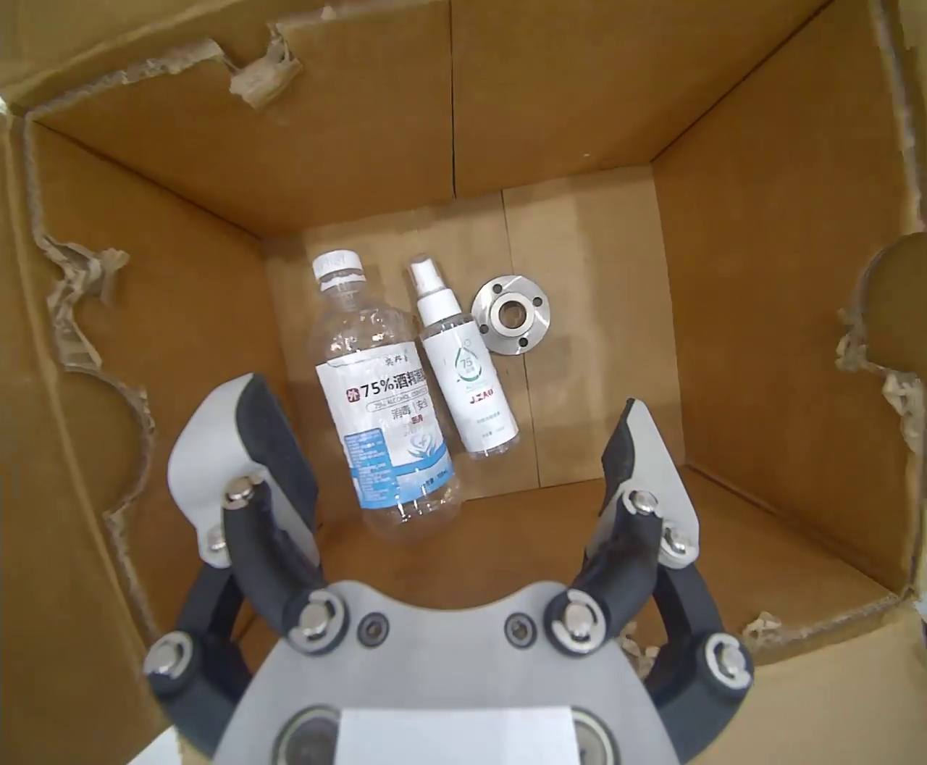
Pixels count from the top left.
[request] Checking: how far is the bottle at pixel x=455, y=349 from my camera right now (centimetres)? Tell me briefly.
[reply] The camera is separated from the bottle at pixel x=455, y=349 by 21.8 centimetres.
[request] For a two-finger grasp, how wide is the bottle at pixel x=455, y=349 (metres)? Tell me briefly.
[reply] The width across the bottle at pixel x=455, y=349 works out to 0.036 metres.
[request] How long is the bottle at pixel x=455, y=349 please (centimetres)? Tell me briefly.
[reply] At full length, the bottle at pixel x=455, y=349 measures close to 13.8 centimetres.
